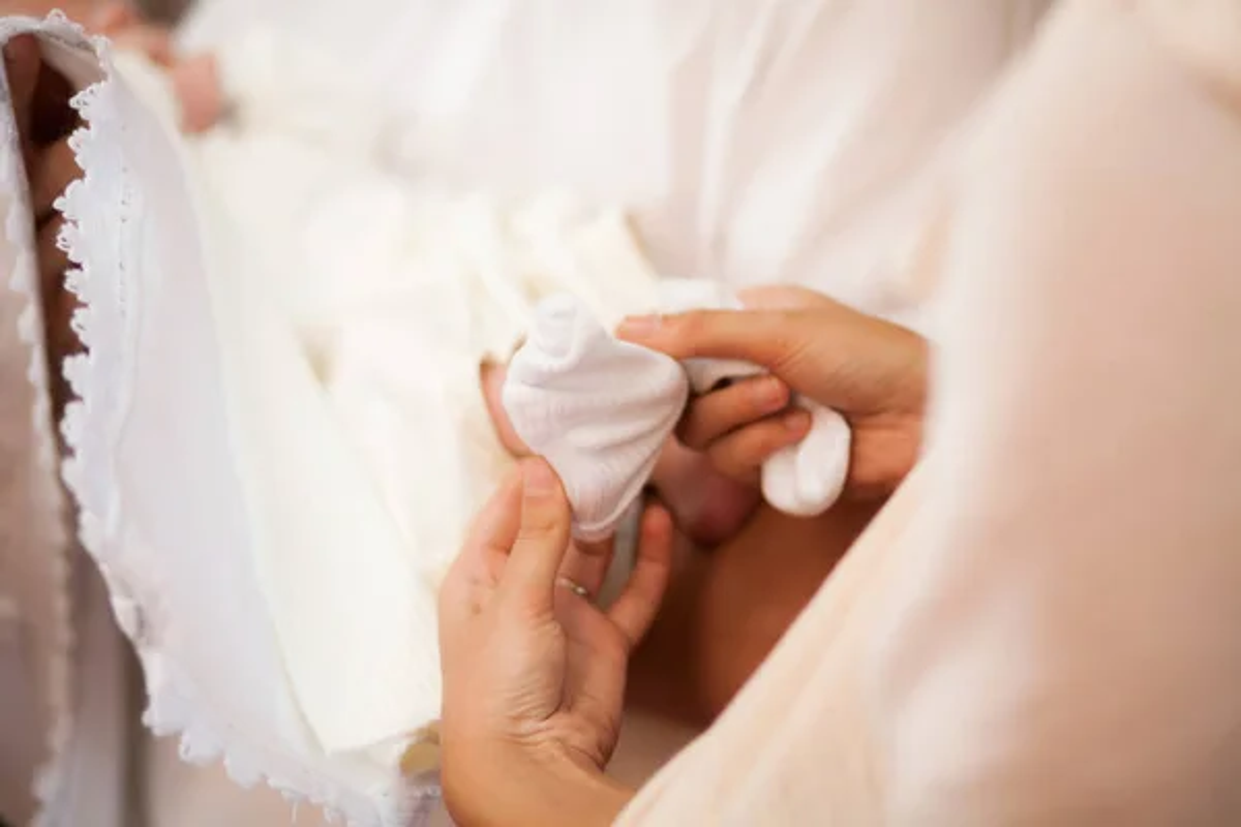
The white sock at <592, 410> is roughly 65 mm across.
The white sock at <592, 410> is at a depth of 506 mm.
